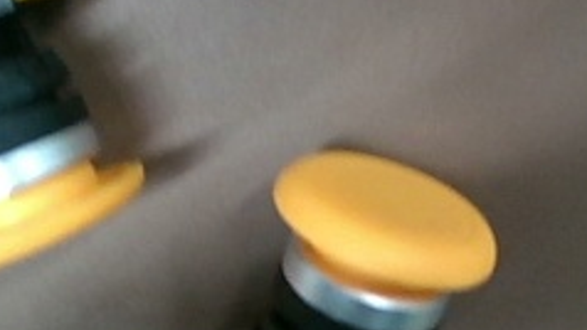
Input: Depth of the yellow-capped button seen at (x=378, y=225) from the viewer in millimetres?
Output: The estimated depth of the yellow-capped button seen at (x=378, y=225) from the camera is 149 mm.
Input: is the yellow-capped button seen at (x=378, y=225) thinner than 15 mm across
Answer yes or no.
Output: no
